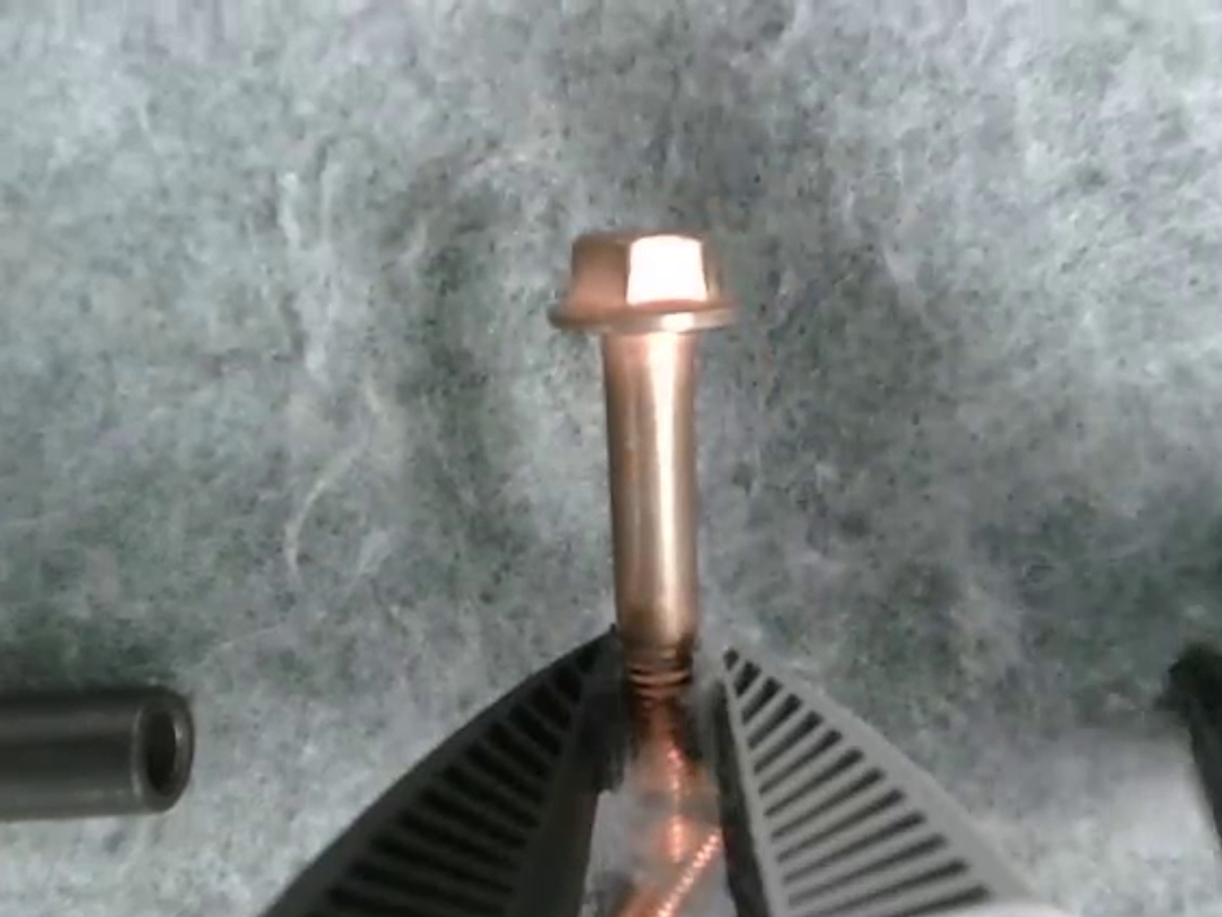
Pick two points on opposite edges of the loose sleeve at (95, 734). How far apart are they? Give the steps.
Physical size ≈ 1.8 cm
Opposite edges: (94, 687), (99, 817)
Apparent size = √((99 − 94)² + (817 − 687)²) = 130 px
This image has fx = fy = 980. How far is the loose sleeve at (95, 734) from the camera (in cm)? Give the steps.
Depth = focal length × physical size / apparent size = 980 × 1.8 / 130 = 13.6 cm
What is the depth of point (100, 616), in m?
0.145
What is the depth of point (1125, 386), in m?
0.150
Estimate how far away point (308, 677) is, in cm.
14.7
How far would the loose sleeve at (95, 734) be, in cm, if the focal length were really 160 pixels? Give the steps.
Depth = focal length × physical size / apparent size = 160 × 1.8 / 130 = 2.2 cm
